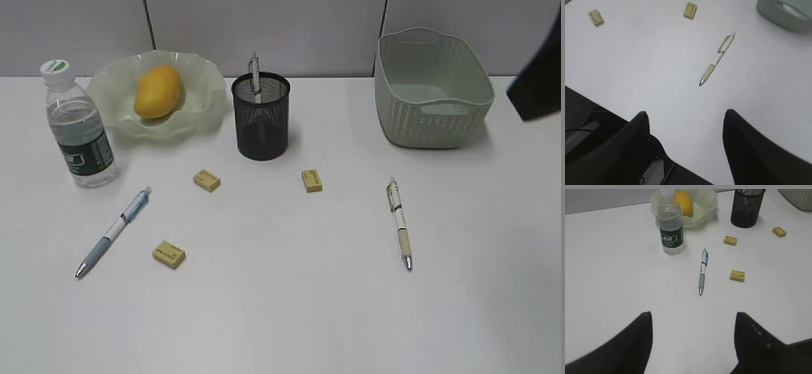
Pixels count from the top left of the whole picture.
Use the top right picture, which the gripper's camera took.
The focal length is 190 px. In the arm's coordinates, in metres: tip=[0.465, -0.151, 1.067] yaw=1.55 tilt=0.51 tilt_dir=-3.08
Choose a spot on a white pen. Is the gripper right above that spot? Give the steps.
White pen: pixel (718, 57)
Where the gripper would land: (690, 108)
Error right in the image ~ 0.060 m
Error up in the image ~ 0.108 m
Image right, in the arm's axes = (cos(yaw), sin(yaw)) = (cos(1.55), sin(1.55)) = (0.021, 1.000)
Image up, in the arm's axes = (-sin(yaw), cos(yaw)) = (-1.000, 0.021)
Move = error right * image right + error up * image up = 0.060 * (0.021, 1.000) + 0.108 * (-1.000, 0.021) = (-0.107, 0.062) m
Goal = tip + move = (0.465, -0.151) + (-0.107, 0.062) = (0.358, -0.089) m
Distance to move = sqrt((-0.107)**2 + 0.062**2) = 0.124 m
Lined up (within 0.02 m)? 0.124 >= 0.02, so no
